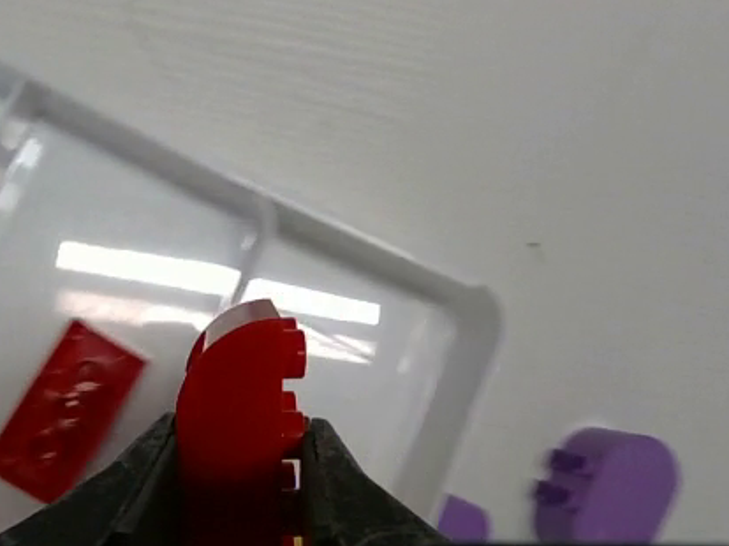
> Compute the real length of the red rectangular lego @ x=64, y=411. Tell me briefly.
Somewhere around 2.5 inches.
> In terms of distance to the camera, which is greater: the white tray @ x=469, y=323 or the red rectangular lego @ x=64, y=411? Tell me briefly.
The white tray is farther.
> Before I pick it up, is the red rectangular lego @ x=64, y=411 wider than 2.7 inches?
No.
> Give the depth of the red rounded lego @ x=240, y=393 relative to the camera. Tell me briefly.
The red rounded lego @ x=240, y=393 sits about 4.9 inches away.
